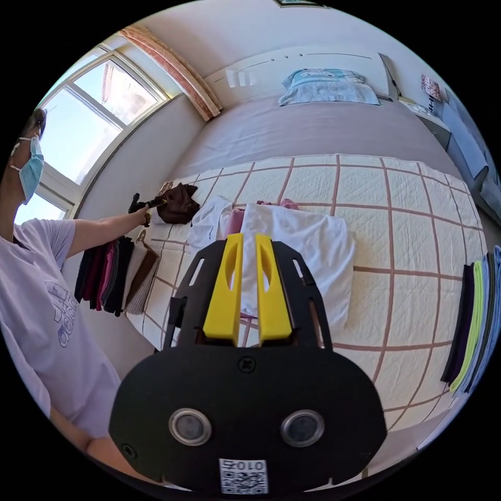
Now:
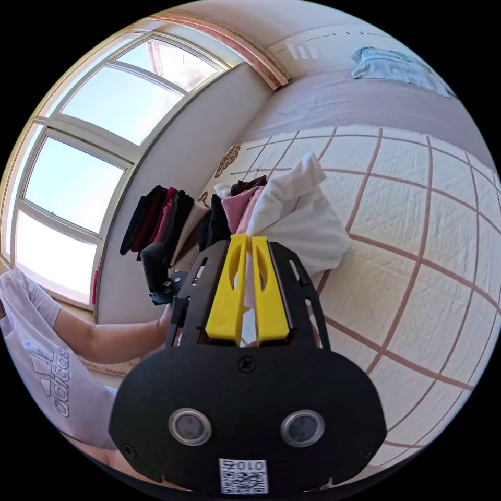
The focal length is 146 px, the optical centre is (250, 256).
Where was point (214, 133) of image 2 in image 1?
[148, 170]
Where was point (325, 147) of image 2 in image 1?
[244, 183]
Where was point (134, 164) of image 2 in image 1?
[75, 205]
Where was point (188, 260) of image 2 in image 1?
[137, 302]
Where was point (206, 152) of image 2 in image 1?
[141, 190]
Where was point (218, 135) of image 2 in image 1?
[152, 172]
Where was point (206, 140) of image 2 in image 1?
[141, 177]
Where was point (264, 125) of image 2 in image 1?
[194, 161]
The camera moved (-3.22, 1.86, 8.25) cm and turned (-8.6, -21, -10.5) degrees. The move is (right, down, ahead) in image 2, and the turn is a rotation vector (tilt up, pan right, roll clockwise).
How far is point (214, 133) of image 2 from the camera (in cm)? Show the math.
Match in image 1: (148, 170)
Lens distortion: too large to triangulate
Depth by eye ~ 81.4 cm
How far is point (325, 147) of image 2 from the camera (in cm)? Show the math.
Match in image 1: (244, 183)
Lens distortion: too large to triangulate
Depth by eye ~ 37.2 cm
